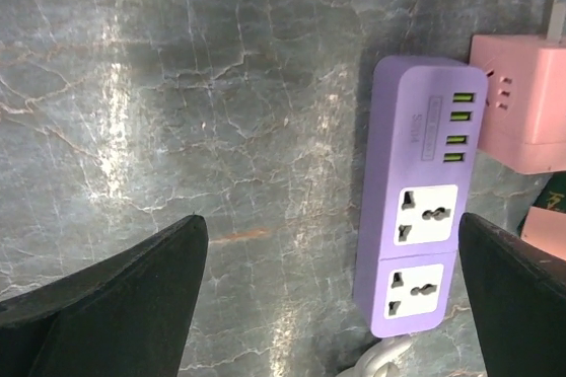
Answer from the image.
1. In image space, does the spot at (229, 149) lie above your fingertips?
Yes
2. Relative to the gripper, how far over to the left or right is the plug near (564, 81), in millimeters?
Right: 103 millimetres
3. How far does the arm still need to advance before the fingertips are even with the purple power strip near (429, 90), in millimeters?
~79 millimetres
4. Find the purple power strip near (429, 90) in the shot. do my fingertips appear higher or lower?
Lower
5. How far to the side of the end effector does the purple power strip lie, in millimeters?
Right: 46 millimetres
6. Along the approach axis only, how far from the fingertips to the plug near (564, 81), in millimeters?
~70 millimetres
